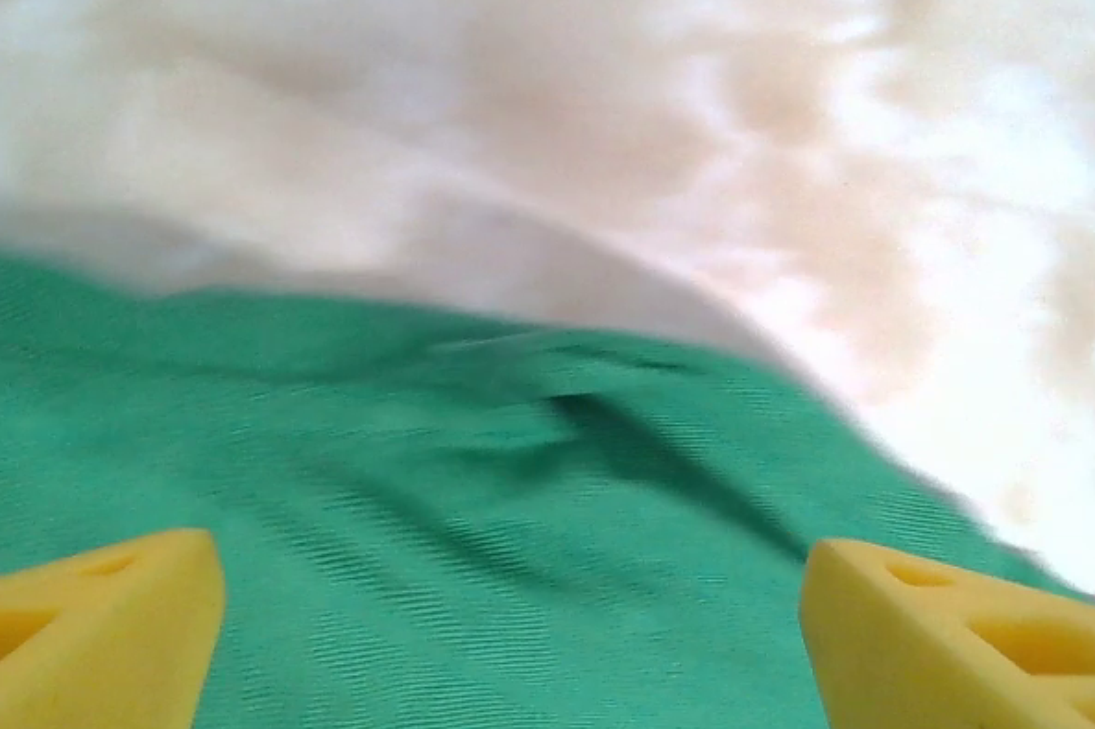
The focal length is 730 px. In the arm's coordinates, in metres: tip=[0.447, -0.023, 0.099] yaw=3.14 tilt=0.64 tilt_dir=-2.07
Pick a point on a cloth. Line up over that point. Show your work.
Cloth: at (490, 528)
Going straight down, the gripper lands at: (399, 484)
Gap right in the image ≈ 0.022 m
Gap up in the image ≈ -0.012 m
Image right, in the arm's axes = (cos(yaw), sin(yaw)) = (cos(3.14), sin(3.14)) = (-1.000, 0.002)
Image up, in the arm's axes = (-sin(yaw), cos(yaw)) = (-0.002, -1.000)
Move = gap right × image right + gap up × image up = 0.022 × (-1.000, 0.002) + (-0.012) × (-0.002, -1.000) = (-0.022, 0.012) m
Goal = tip + move = (0.447, -0.023) + (-0.022, 0.012) = (0.425, -0.011) m
Distance to move = √((-0.022)² + 0.012²) = 0.025 m
Lined up to begin with (within 0.02 m)? 0.025 ≥ 0.02, so no
